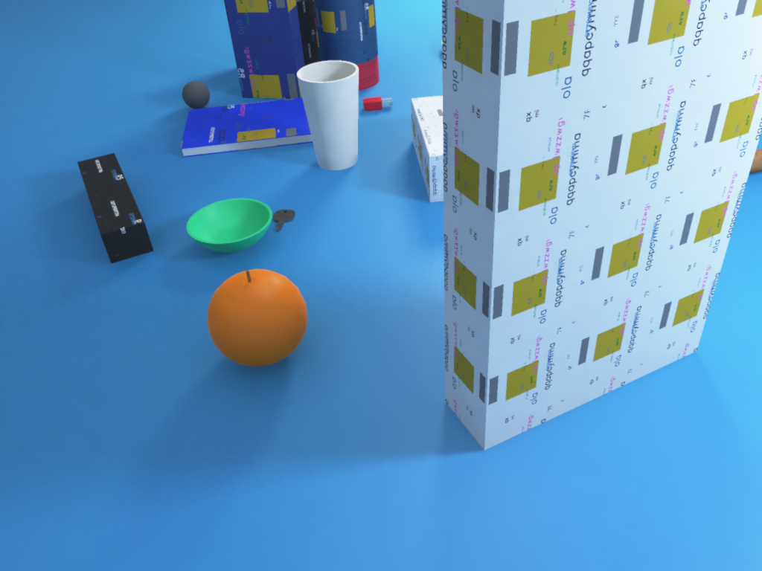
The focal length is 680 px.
1. What distance is the plug at (376, 103) from the camera at, in centimetres? No need to be exact. Digits only.
96
2. For this image, determine the depth of the point at (716, 292). (Unit: centimetres) No need to be exact. Digits only.
60
3. Which is nearer to the camera, would you say: the box at (114, 208) or the point at (608, 333)?
point at (608, 333)
4. how far behind the point at (658, 310), depth-wise, is the point at (329, 41), in centimetres? No need to be exact. Digits only.
51
5. Depth to the point at (582, 360), please. (Unit: centimetres) No need to be exact. Digits only.
47
6. Is it the case that the key at (283, 218) is closer to the camera than the point at (171, 321)?
No.
7. At what distance from the camera does the cup at (332, 111) appear, in centimetres? No need to be exact. Digits only.
78
